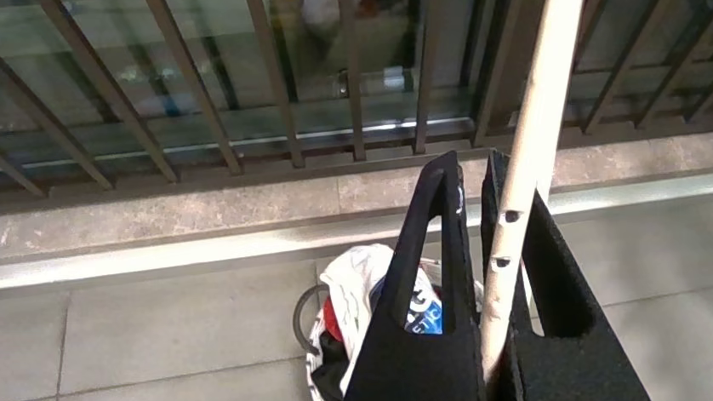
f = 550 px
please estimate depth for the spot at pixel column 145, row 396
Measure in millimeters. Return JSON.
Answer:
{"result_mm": 1365}
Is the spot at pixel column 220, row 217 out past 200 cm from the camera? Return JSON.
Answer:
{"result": false}
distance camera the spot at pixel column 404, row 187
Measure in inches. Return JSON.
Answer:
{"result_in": 48.6}
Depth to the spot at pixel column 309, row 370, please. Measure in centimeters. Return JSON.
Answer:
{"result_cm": 104.1}
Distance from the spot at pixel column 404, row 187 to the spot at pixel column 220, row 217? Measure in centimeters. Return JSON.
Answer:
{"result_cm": 40.1}
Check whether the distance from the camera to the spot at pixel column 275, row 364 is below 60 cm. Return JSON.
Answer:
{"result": false}
